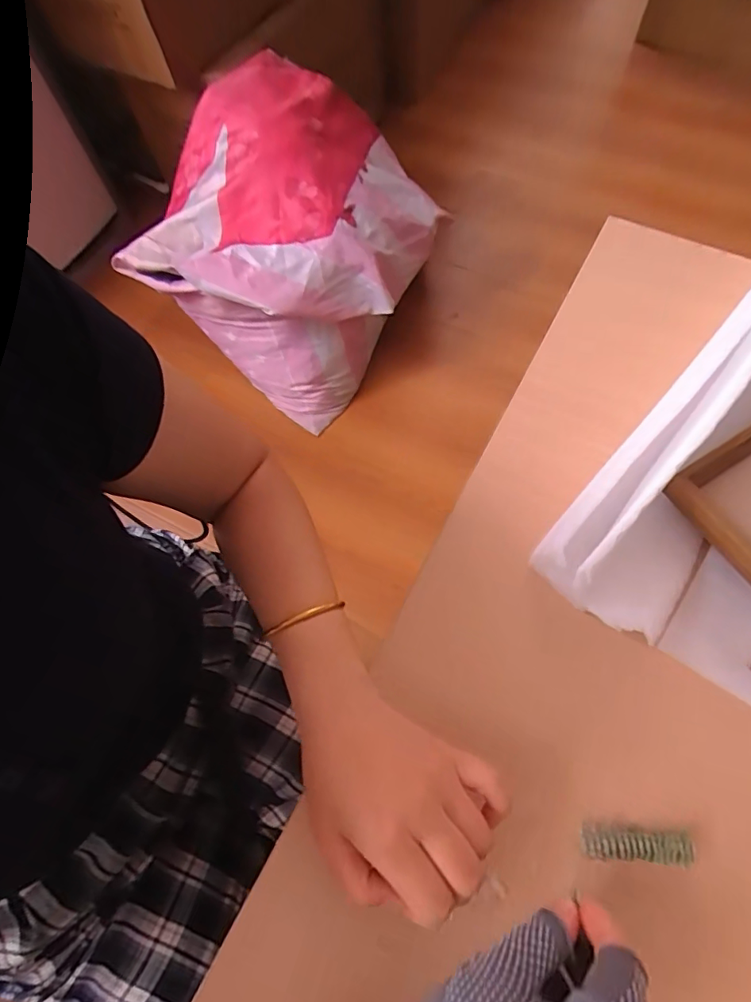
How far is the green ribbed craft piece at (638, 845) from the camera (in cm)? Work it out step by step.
Edges: (580, 840), (695, 848)
Real span ≈ 6.8 cm
Span in the image = sqrt((695 - 580)^2 + (848 - 840)^2) = 115 px
Focal length ≈ 520 px
Distance from the camera = focal length * real span / span in the image = 520 * 6.8 / 115 = 30.7 cm
